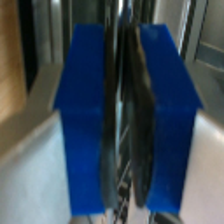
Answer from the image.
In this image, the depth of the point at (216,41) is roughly 318 millimetres.
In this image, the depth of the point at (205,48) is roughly 321 millimetres.
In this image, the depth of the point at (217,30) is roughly 315 millimetres.
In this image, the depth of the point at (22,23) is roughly 151 millimetres.
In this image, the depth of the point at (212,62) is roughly 318 millimetres.
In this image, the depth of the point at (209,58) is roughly 320 millimetres.
